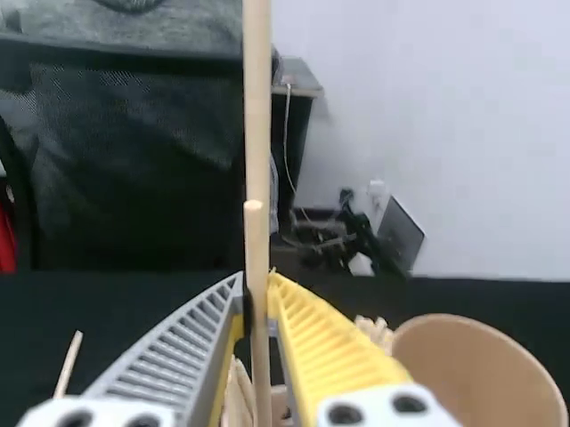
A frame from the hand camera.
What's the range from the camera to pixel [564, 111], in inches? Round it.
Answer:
30in
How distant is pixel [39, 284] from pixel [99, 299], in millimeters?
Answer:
74mm
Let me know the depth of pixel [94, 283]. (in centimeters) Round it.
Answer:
47cm
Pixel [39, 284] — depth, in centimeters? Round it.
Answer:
46cm
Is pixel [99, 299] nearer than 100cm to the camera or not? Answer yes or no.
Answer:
Yes
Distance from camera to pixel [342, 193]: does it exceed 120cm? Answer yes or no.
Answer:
Yes
